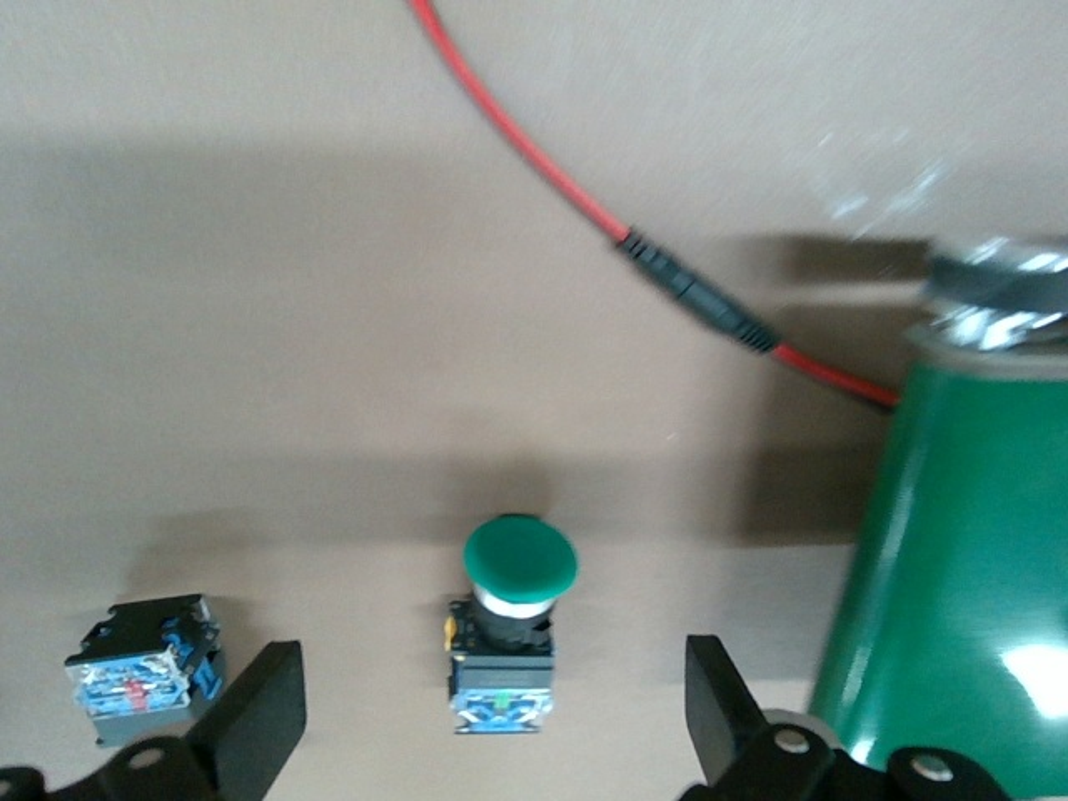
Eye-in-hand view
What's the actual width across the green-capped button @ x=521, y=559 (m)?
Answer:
approximately 0.037 metres
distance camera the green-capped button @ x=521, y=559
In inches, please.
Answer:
approximately 8.4 inches
